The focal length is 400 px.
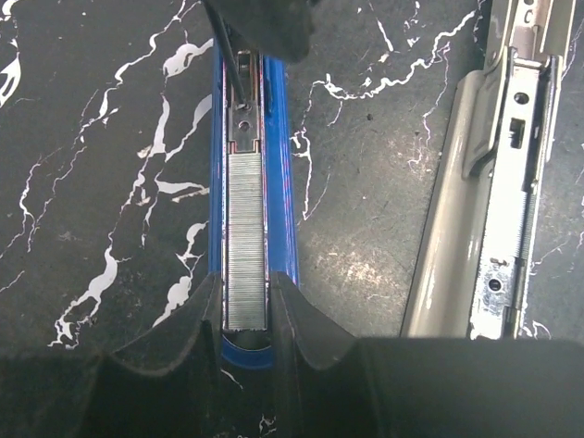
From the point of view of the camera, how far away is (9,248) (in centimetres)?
16.8

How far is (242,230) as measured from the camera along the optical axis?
142mm

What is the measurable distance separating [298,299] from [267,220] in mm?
38

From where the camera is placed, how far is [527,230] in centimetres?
14.2

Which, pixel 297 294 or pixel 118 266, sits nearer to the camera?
pixel 297 294

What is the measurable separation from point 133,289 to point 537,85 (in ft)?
0.579

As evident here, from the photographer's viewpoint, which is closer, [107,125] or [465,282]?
[465,282]

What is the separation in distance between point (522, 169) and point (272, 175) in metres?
0.088

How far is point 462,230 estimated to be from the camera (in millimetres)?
158

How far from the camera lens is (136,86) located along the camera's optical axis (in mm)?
187

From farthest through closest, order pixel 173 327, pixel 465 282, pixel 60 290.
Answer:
pixel 60 290 → pixel 465 282 → pixel 173 327

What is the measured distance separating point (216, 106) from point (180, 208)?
4.7 cm

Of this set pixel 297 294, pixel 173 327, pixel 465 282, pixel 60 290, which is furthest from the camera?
pixel 60 290

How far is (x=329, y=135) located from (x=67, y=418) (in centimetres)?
16.1

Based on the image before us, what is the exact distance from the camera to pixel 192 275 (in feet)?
0.541

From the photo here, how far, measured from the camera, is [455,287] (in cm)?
14.9

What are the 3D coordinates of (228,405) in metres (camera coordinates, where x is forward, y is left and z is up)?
(0.153, 0.025, -0.072)

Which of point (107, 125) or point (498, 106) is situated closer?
point (498, 106)

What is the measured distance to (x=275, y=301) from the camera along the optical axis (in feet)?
0.375

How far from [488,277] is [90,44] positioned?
0.205 metres

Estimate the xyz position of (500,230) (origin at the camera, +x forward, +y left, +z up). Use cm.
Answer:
(14.2, -7.0, -0.4)

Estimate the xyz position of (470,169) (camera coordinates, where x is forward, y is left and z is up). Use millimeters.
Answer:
(162, -69, 19)

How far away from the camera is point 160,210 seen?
0.564ft
